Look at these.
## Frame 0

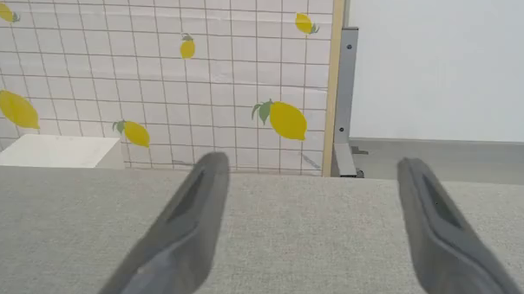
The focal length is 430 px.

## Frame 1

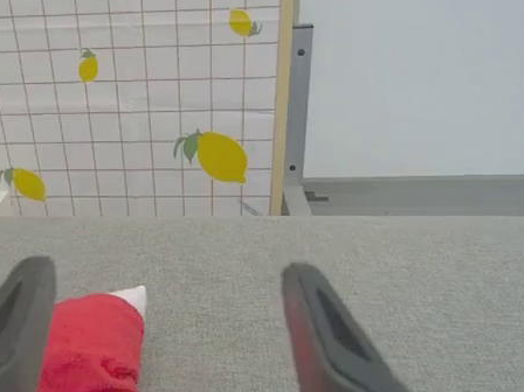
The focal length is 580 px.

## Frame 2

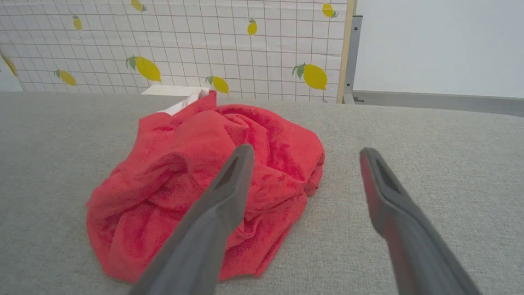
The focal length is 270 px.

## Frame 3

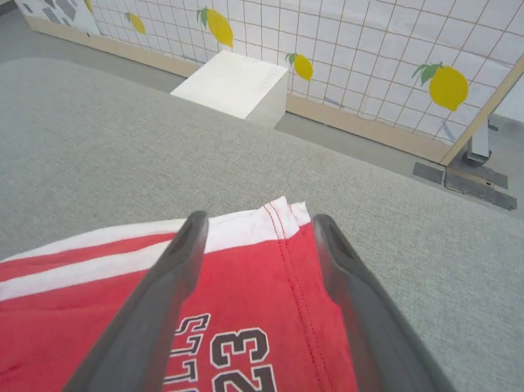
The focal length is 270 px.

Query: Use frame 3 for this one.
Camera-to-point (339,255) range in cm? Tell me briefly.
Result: 8.7 cm, roughly.
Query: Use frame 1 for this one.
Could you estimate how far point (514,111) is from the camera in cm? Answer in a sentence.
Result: It's 112.8 cm away.
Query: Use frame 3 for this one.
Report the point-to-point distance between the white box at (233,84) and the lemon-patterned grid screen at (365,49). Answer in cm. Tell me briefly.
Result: Roughly 31.9 cm.
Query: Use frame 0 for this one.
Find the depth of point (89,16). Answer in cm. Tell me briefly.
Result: 86.3 cm from the camera.
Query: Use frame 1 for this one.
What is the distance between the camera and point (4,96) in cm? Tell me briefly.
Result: Approximately 87.8 cm.
